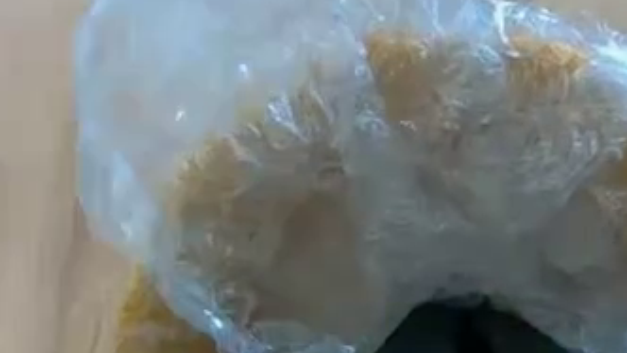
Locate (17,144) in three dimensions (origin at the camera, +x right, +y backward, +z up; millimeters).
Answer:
(-76, -175, 8)

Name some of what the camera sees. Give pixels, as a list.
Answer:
- wrap (435, 180)

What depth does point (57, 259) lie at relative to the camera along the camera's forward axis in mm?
168

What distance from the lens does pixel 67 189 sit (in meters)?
0.17

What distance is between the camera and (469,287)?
0.309ft

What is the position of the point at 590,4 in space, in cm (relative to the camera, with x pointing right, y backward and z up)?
(7.5, -16.0, 4.7)

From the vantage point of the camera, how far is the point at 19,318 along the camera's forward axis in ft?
0.55

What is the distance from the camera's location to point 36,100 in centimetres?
17.6

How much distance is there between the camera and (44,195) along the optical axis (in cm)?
17.1

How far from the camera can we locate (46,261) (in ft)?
0.55

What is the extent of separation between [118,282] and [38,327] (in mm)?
23

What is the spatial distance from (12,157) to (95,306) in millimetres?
45

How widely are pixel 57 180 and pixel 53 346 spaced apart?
1.67 inches

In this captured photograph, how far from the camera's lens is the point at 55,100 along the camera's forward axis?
175 mm
